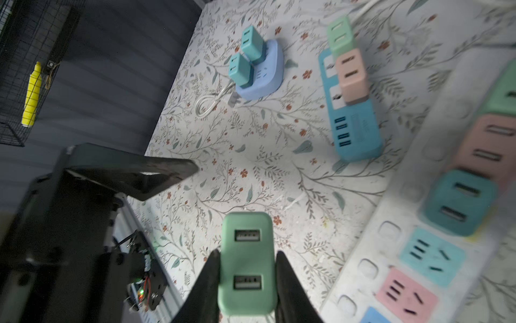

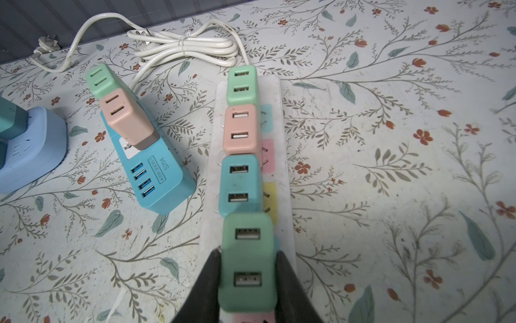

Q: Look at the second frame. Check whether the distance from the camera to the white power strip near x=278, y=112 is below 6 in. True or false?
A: False.
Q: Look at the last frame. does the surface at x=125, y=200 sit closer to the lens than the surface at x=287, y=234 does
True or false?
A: False.
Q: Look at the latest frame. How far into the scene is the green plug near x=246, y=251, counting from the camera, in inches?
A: About 3.3 in.
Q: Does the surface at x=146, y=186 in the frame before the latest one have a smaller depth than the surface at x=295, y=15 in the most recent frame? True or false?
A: True.
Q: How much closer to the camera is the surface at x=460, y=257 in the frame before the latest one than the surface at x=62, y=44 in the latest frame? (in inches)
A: 10.4 in.
